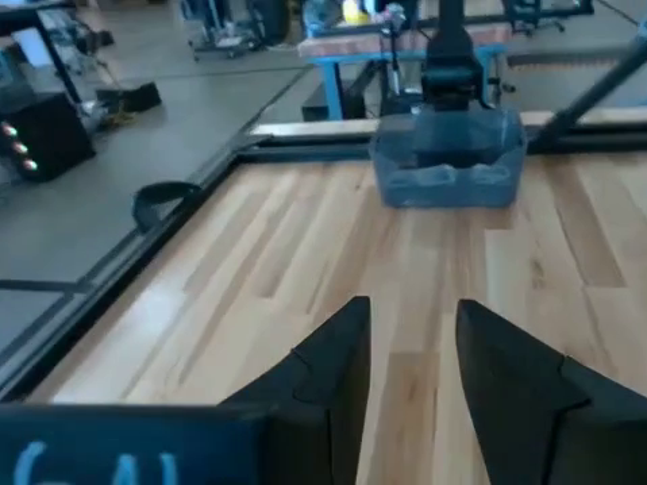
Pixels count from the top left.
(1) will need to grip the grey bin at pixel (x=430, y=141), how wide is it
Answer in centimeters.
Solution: Close to 18.7 cm.
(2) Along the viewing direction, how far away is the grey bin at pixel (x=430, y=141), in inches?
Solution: 26.9 in, roughly.
